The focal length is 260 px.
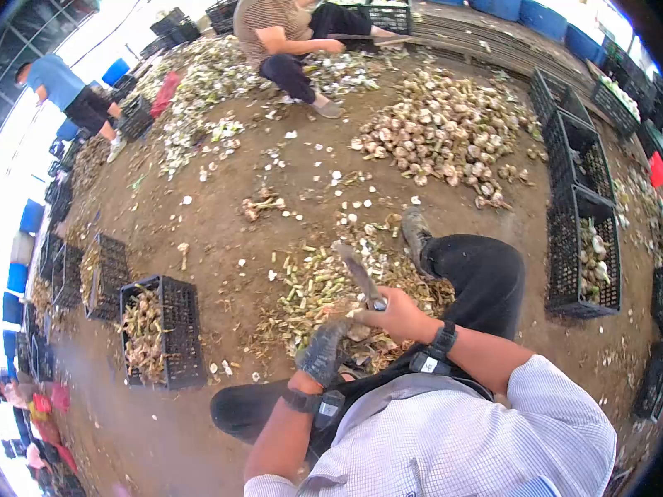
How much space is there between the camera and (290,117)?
3.686ft

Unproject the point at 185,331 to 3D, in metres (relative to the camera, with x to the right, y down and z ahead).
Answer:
(-0.546, 0.310, 0.803)

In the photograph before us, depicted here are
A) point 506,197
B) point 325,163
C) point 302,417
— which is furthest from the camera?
point 325,163

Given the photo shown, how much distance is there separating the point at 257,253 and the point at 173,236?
48.9 centimetres

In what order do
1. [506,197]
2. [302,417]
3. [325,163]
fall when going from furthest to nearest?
[325,163] > [506,197] > [302,417]

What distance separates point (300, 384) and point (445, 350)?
23.7 centimetres

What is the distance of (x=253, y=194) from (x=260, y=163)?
16.2 centimetres

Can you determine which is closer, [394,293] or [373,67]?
[394,293]

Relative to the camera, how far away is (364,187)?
972mm

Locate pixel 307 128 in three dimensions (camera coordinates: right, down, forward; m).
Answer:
(-0.105, -0.557, 1.083)

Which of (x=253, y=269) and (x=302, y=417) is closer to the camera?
(x=302, y=417)

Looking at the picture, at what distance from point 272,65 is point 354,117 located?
0.44 meters

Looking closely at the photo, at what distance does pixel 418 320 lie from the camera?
1.245 ft

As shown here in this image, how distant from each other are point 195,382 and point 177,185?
38.37 inches

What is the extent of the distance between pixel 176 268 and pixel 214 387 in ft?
1.85

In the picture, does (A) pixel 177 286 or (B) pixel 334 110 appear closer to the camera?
(A) pixel 177 286

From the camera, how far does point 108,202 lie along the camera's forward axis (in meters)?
1.27

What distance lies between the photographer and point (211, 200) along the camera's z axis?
1.07m

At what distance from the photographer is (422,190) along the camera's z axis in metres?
0.93

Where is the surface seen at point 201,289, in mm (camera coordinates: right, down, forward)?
(-526, 163, 925)

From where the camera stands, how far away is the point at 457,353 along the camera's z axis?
0.35m

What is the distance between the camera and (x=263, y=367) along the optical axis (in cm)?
78.9

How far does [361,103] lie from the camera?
1.04m
